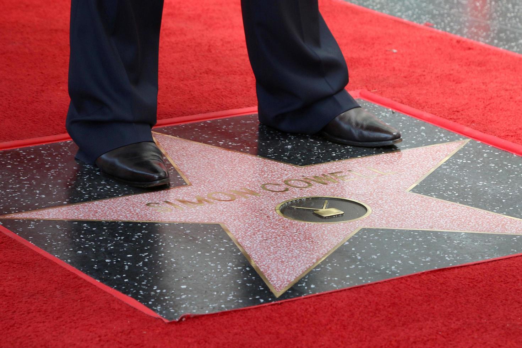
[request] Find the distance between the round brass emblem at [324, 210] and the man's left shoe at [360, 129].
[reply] Close to 0.32 m.
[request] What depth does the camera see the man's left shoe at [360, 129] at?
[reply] I'd say 1.94 m.
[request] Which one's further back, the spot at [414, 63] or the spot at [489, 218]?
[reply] The spot at [414, 63] is the more distant one.
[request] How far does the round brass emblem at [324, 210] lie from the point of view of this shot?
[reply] It's roughly 1.66 m from the lens.
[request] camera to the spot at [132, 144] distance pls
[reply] It's 1.82 m away.
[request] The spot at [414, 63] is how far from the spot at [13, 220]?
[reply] About 1.20 m apart.
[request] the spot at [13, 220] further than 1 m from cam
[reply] Yep
